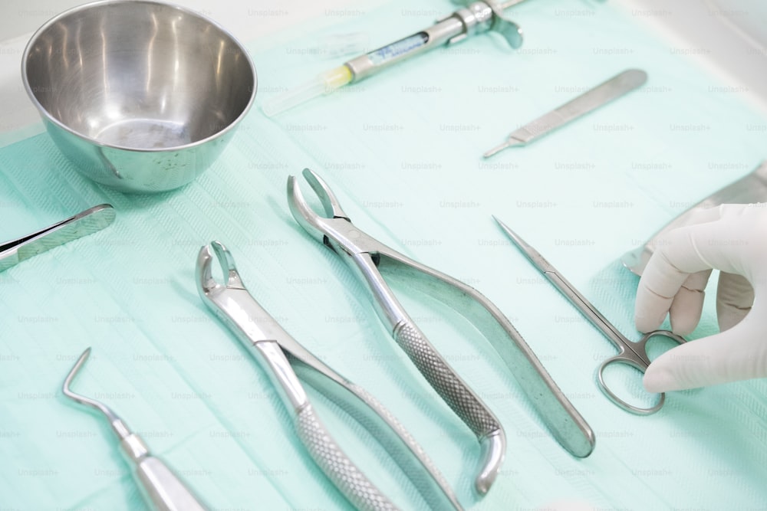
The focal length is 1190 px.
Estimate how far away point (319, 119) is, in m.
0.571
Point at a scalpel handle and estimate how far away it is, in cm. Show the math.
Position in the image: (582, 104)
Endpoints: (510, 138), (646, 73)
Span in pixels = sqrt((646 - 510)^2 + (138 - 73)^2) = 151 px
Real span: about 7.7 cm
Depth = focal length * real span / span in pixels = 1190 * 7.7 / 151 = 60.7 cm
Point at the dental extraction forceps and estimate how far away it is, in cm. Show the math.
Position in the image: (421, 348)
Endpoints: (288, 178), (584, 456)
Span in pixels = sqrt((584 - 288)^2 + (456 - 178)^2) = 406 px
Real span: about 16.5 cm
Depth = focal length * real span / span in pixels = 1190 * 16.5 / 406 = 48.4 cm
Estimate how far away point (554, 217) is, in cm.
55.5
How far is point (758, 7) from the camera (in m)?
0.668
